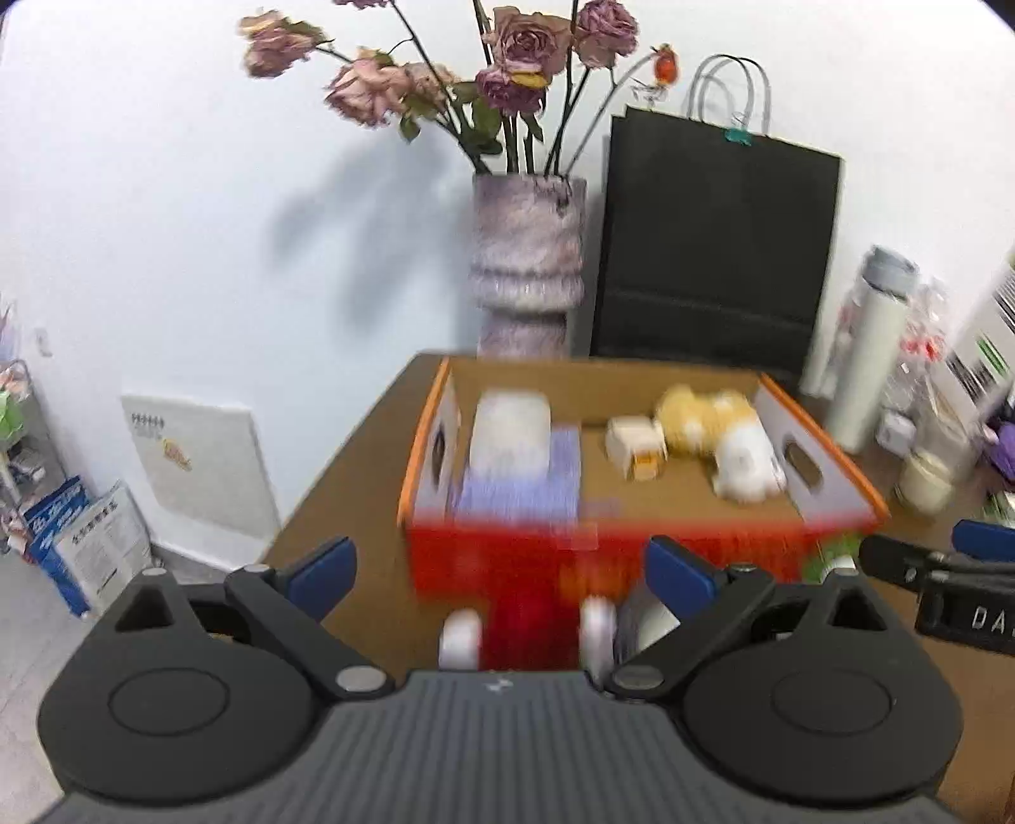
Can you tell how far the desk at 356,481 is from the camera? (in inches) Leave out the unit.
15
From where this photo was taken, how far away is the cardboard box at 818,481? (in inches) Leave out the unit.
13
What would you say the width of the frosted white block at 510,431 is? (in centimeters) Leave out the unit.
6
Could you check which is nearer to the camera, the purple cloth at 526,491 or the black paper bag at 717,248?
purple cloth
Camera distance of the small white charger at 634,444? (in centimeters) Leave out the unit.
38
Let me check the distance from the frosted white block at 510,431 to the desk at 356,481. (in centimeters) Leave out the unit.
14
